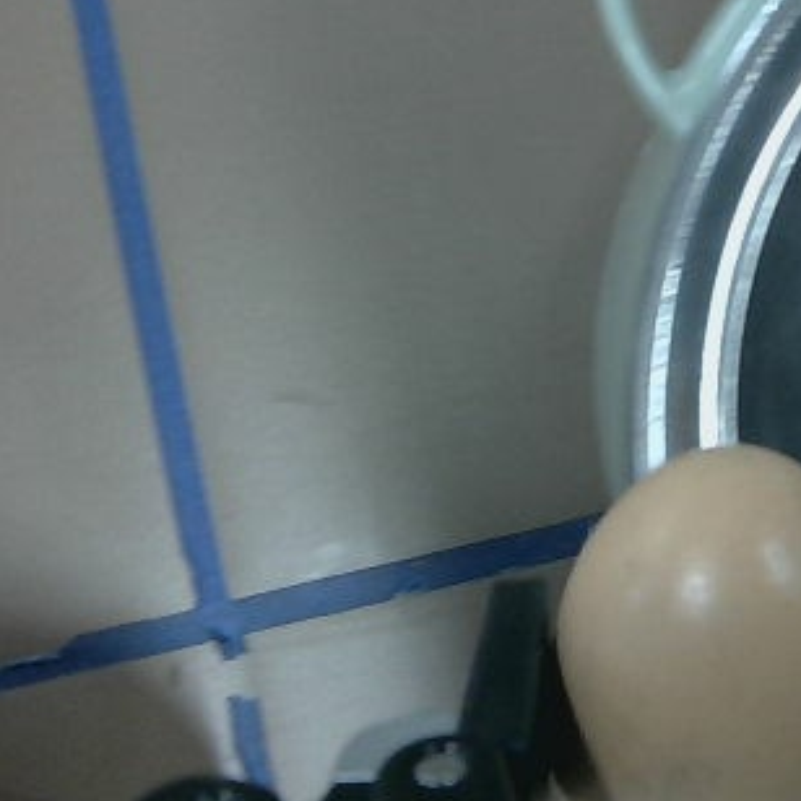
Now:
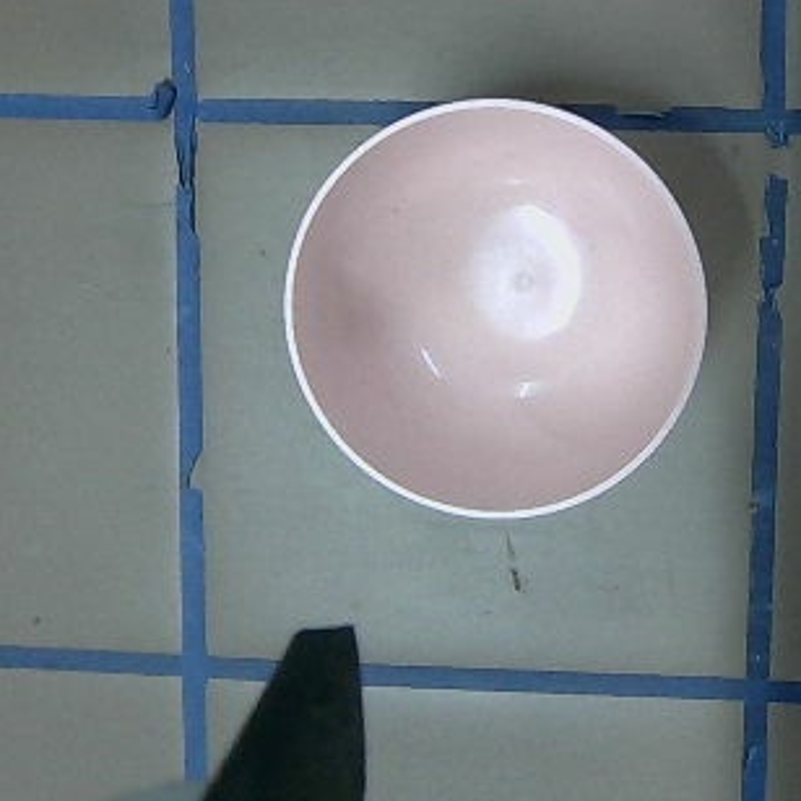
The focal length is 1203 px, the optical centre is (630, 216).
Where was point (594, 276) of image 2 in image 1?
out of view
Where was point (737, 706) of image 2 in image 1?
out of view
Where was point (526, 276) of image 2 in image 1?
out of view
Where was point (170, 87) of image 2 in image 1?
out of view
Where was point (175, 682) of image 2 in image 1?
out of view
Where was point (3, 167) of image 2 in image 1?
out of view
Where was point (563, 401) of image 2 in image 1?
out of view
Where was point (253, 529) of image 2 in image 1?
out of view
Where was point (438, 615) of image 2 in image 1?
out of view
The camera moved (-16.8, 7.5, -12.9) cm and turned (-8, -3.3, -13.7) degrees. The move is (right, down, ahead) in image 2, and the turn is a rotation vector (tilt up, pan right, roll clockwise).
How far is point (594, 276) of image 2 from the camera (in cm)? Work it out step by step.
Match in image 1: out of view, so can't triangulate
Depth ≈ 48.0 cm
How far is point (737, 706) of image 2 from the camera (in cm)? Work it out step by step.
Match in image 1: out of view, so can't triangulate
Depth ≈ 50.4 cm
